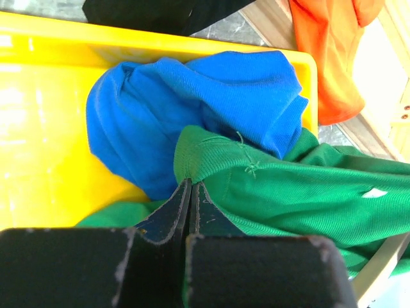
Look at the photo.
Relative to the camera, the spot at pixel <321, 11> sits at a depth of 25.7 centimetres.
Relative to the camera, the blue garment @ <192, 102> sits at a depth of 20.8 centimetres.
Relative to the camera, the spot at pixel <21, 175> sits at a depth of 19.4 centimetres.
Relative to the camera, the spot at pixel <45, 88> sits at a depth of 19.7 centimetres.
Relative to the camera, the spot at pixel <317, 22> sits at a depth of 26.3 centimetres.
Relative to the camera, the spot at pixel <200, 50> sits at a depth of 20.1 centimetres.
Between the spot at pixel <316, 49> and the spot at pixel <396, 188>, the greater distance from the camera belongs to the spot at pixel <316, 49>.
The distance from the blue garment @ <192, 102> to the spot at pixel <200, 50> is 4.2 centimetres.
